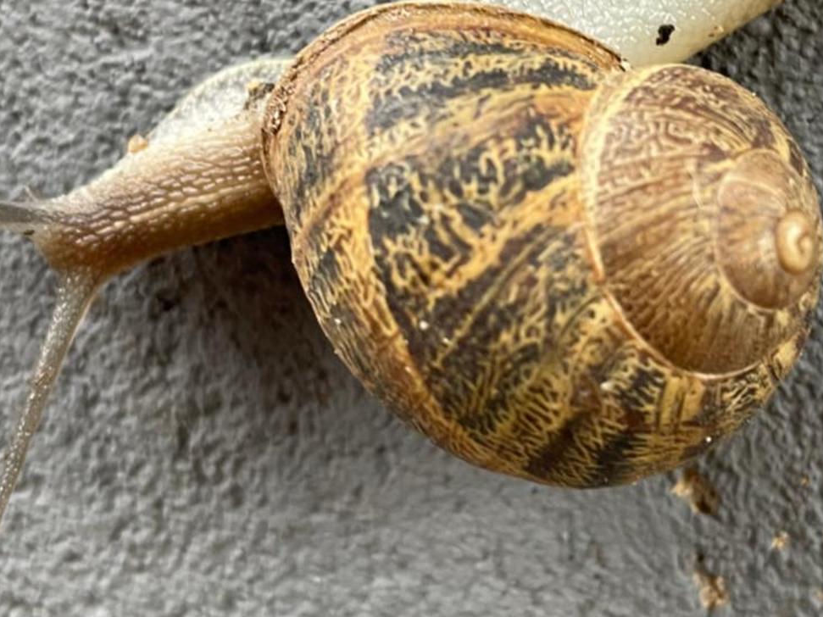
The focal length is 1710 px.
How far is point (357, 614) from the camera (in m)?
0.118
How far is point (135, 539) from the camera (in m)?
0.119
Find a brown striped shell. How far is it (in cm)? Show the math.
Position in the image: (542, 236)
Endpoints: (268, 103), (792, 363)
Apparent span = √((792 - 268)² + (363 - 103)²) = 585 px
Physical span ≈ 3.1 cm
Depth = focal length × physical span / apparent span = 1710 × 3.1 / 585 = 9.1 cm
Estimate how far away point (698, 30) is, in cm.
10.8
